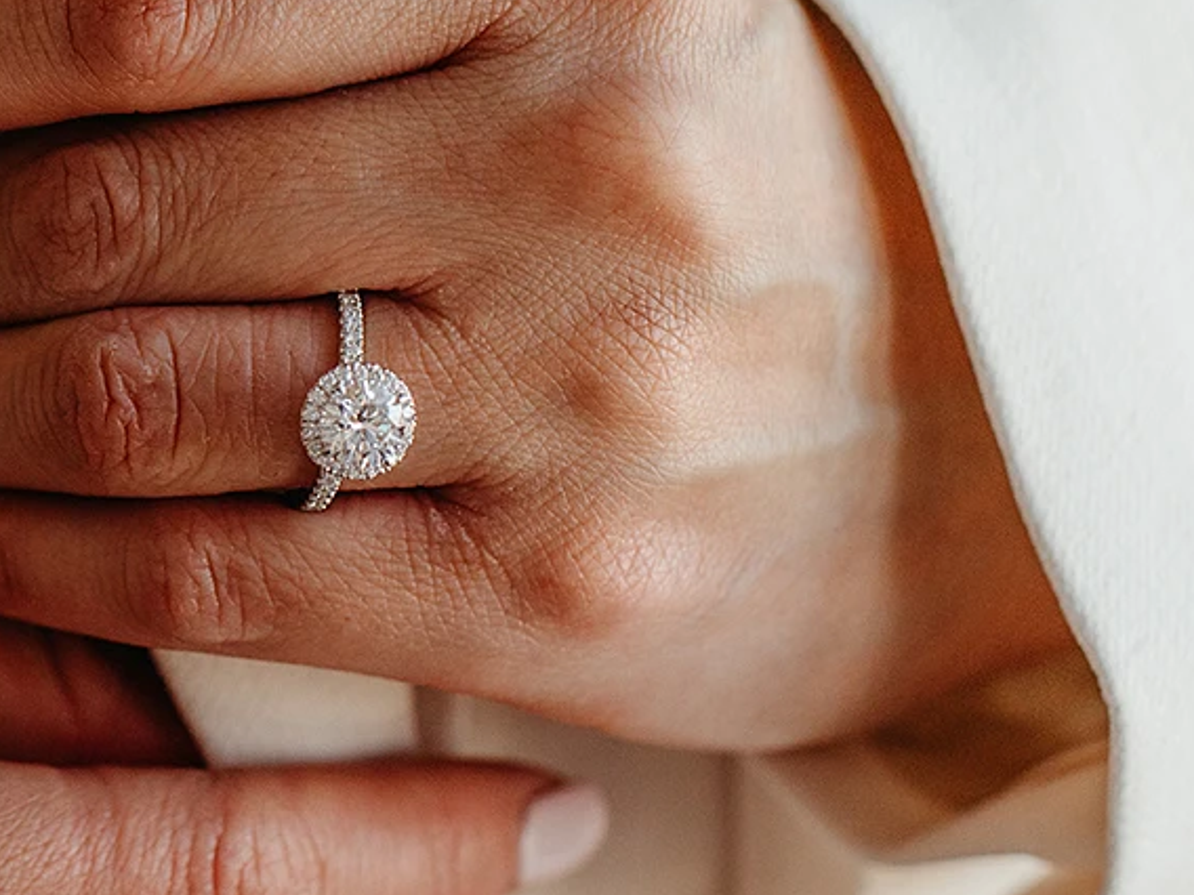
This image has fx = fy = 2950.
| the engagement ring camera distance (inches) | 9.9 |
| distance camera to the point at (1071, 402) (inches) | 10.7 |
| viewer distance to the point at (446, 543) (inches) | 10.2 |
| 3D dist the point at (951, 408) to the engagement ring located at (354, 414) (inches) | 2.6 |
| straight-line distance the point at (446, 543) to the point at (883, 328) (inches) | 1.9 |
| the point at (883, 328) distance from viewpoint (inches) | 10.9 |
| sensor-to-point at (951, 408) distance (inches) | 11.2 |
